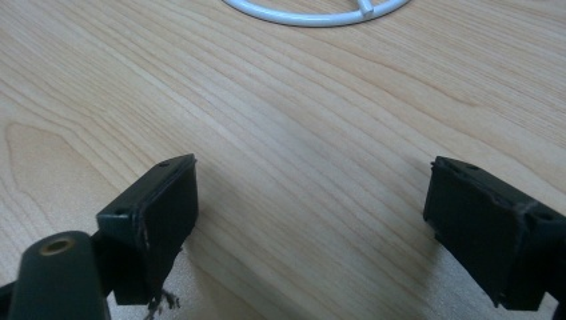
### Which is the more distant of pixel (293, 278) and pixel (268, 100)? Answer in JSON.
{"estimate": "pixel (268, 100)"}

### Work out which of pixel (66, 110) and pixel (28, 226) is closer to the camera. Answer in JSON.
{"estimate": "pixel (28, 226)"}

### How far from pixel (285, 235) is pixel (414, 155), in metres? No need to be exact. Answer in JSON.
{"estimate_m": 0.07}

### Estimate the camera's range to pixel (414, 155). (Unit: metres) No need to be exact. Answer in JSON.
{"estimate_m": 0.13}

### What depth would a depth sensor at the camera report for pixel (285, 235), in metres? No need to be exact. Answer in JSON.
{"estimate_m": 0.12}

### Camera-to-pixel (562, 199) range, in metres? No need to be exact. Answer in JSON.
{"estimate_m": 0.12}

